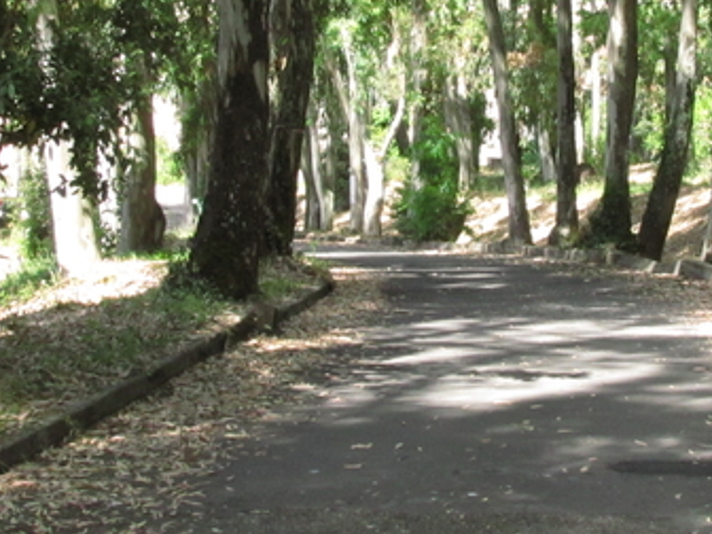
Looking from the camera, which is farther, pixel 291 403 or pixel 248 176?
pixel 248 176

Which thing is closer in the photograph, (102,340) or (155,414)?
(155,414)

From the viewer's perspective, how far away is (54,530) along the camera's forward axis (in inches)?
282

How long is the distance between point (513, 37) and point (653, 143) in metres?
14.4

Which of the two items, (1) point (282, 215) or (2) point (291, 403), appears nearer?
(2) point (291, 403)

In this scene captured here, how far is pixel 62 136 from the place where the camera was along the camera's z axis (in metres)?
10.0

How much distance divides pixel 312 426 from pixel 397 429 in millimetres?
567

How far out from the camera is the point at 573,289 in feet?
68.9

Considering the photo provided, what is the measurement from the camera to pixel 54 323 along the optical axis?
1362cm

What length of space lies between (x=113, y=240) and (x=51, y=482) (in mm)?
21471

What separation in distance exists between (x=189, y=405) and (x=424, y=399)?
65.6 inches

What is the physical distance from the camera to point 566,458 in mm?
8664

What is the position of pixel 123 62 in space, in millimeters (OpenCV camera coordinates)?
(-1670, -1478, 11087)

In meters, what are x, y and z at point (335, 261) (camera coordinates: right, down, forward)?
(-0.38, -0.10, 29.31)

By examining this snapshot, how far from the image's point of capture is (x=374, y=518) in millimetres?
7305

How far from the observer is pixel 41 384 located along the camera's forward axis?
34.1ft

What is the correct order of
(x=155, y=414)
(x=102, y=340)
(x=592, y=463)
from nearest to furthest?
(x=592, y=463) → (x=155, y=414) → (x=102, y=340)

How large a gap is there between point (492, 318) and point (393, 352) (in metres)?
3.15

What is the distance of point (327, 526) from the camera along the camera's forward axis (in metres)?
7.17

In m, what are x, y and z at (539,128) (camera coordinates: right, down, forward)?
(6.48, -4.90, 53.41)

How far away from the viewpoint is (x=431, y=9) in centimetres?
4191

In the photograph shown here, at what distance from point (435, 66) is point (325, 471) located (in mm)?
35523

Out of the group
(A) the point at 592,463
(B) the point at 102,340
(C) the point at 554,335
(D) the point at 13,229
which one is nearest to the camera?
(A) the point at 592,463
